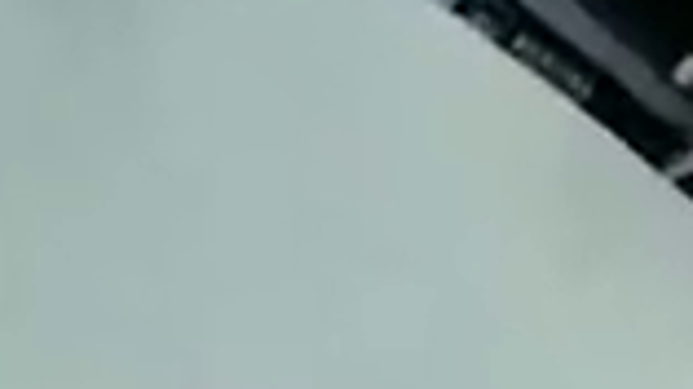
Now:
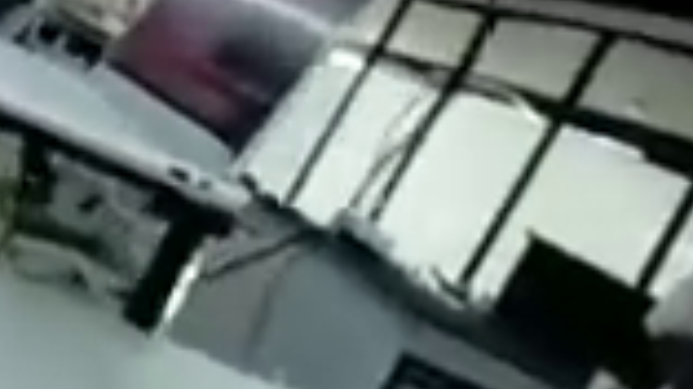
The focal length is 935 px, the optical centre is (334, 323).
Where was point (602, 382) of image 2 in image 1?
[690, 67]
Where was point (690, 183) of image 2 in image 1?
out of view
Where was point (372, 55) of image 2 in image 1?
out of view
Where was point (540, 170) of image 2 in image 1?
out of view
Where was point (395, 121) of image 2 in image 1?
out of view
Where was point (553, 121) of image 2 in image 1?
out of view
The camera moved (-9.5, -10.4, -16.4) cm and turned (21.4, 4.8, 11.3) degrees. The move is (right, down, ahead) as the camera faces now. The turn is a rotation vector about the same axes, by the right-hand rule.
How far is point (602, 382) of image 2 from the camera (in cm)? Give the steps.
Same point in image 1: (690, 67)
Lens distortion: too large to triangulate
Depth: about 266.9 cm
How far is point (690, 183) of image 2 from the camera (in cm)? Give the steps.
Same point in image 1: out of view, so can't triangulate
Depth: about 377.3 cm
